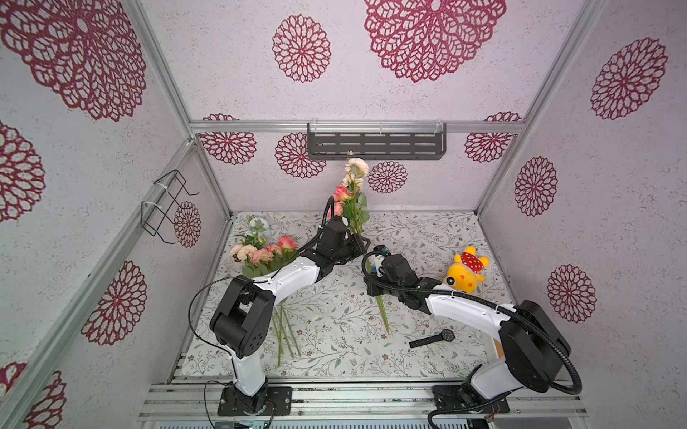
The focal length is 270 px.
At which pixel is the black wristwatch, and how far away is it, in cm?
(447, 335), 87.3 cm
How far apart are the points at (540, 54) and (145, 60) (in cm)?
115.6
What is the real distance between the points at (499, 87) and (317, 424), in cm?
116.4
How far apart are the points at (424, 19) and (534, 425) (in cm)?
115.0
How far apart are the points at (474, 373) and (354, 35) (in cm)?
96.7
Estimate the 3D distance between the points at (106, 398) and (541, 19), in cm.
148.9
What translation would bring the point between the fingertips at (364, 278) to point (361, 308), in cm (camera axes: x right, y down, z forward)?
-0.7, 11.3, 5.3
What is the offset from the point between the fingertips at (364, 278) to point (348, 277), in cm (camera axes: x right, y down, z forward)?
-4.9, 1.6, 13.9
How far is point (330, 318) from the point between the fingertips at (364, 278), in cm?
18.6
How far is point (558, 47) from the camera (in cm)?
77.7
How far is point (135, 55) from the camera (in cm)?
72.3
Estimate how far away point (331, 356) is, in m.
0.842
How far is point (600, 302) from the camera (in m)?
0.704
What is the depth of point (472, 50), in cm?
78.5
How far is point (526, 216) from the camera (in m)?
0.982
